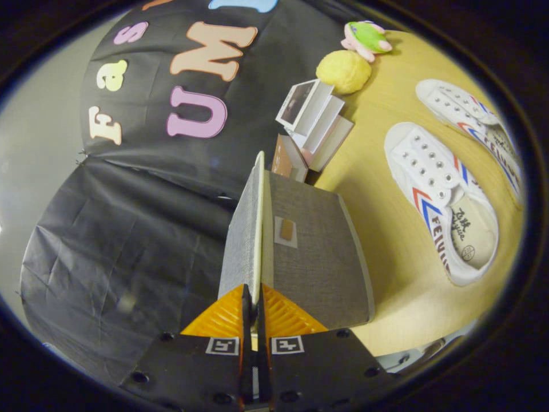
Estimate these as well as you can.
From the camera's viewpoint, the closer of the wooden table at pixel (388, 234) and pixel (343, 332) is pixel (343, 332).
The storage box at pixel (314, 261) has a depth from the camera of 21.1 cm.
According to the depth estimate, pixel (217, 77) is 61.7 cm from the camera.
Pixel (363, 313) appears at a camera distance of 18.8 cm.
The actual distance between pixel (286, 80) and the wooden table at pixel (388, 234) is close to 78.3 cm.
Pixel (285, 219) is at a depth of 23.8 cm.
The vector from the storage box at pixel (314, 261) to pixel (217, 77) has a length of 88.6 cm.
